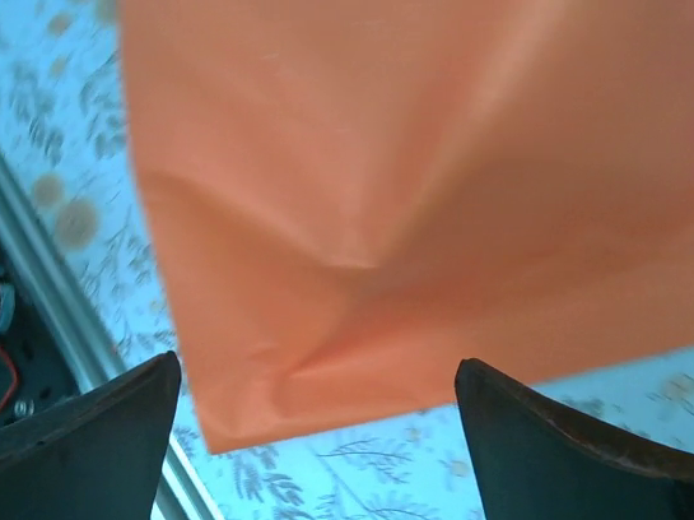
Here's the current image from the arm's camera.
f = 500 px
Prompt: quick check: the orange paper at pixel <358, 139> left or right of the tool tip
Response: right

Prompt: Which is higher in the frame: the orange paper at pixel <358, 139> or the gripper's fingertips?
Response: the orange paper at pixel <358, 139>

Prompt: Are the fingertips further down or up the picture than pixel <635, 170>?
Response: down

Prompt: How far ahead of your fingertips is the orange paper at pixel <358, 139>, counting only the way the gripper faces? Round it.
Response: approx. 11 centimetres

